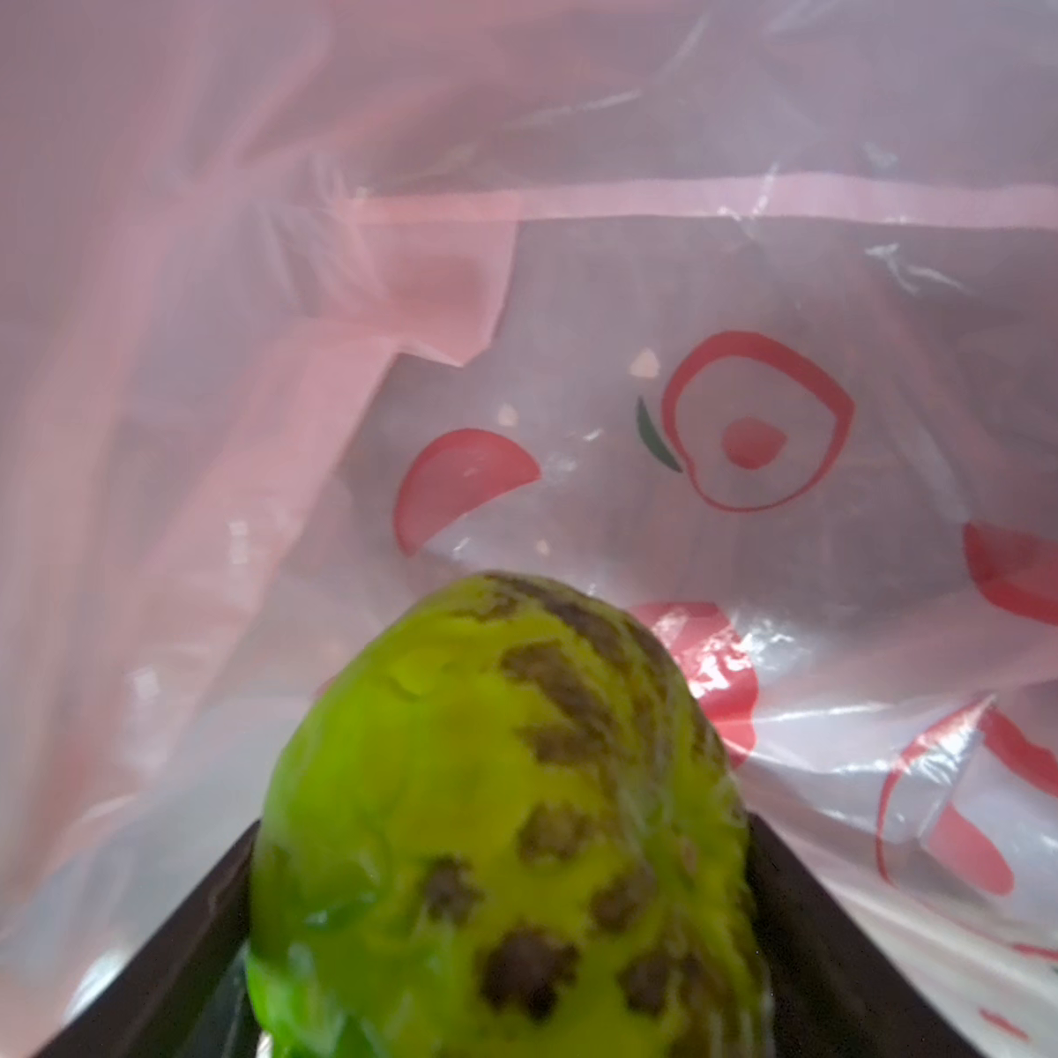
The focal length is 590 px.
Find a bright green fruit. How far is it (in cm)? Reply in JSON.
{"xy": [502, 897], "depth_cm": 5.8}
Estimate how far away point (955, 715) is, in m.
0.149
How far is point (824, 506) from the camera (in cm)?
16.0
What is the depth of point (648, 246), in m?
0.177
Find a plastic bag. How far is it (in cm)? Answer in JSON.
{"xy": [978, 258], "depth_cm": 14.2}
